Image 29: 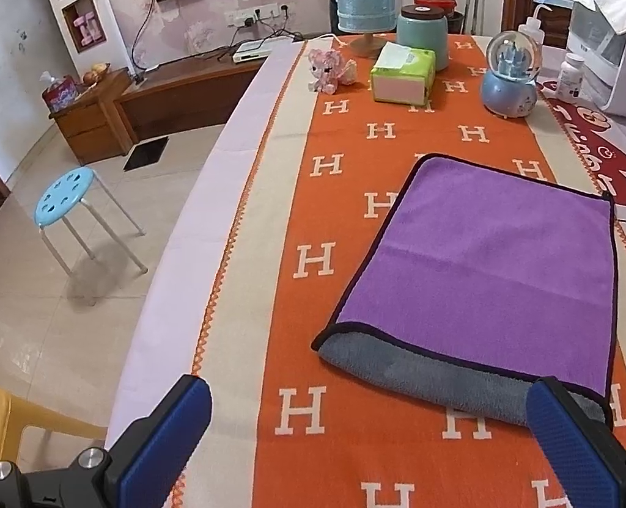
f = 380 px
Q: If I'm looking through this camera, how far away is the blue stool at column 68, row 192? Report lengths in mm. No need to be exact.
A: 1234 millimetres
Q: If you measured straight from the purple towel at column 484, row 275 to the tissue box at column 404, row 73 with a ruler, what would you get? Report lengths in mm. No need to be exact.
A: 400 millimetres
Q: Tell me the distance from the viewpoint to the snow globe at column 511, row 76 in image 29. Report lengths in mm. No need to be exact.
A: 522 millimetres
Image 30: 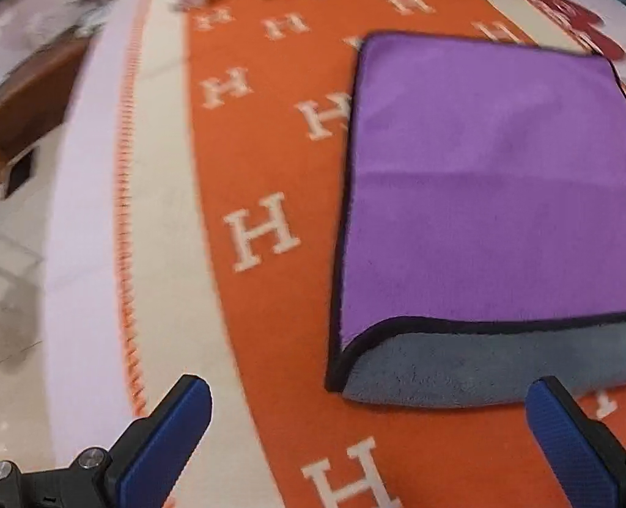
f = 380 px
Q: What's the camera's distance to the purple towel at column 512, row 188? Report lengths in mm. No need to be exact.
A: 239 millimetres
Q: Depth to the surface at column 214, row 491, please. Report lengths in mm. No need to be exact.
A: 189 millimetres
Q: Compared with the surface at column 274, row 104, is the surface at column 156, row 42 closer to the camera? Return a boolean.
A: false
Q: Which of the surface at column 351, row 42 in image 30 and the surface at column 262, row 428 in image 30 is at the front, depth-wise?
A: the surface at column 262, row 428 in image 30
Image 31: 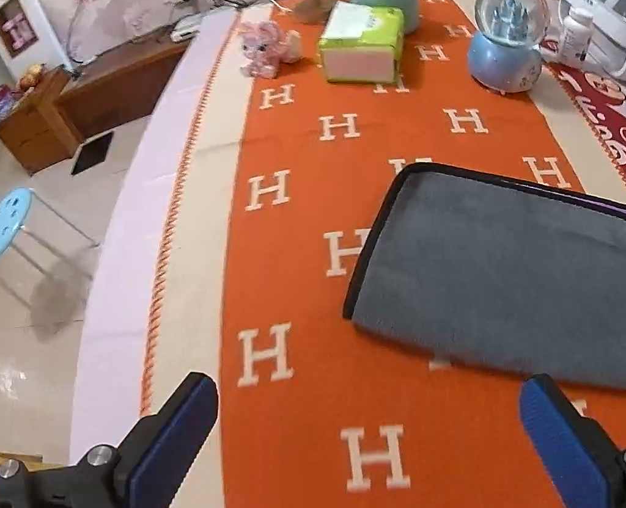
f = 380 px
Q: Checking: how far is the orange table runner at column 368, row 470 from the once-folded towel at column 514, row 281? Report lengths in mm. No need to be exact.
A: 190 millimetres
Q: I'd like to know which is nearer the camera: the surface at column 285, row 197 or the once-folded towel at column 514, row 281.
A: the once-folded towel at column 514, row 281
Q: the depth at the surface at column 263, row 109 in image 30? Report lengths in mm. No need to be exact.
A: 315 millimetres
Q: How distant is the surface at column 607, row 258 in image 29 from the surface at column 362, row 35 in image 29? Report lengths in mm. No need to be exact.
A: 784 millimetres
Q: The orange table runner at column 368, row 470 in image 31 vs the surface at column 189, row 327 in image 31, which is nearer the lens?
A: the orange table runner at column 368, row 470 in image 31
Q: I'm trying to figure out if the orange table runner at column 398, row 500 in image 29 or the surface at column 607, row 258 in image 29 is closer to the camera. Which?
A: the orange table runner at column 398, row 500 in image 29
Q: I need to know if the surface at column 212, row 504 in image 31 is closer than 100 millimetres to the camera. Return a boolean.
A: false
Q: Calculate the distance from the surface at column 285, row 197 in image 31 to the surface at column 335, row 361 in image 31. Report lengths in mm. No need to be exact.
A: 178 millimetres
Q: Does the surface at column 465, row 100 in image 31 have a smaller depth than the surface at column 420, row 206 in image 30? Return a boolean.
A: false
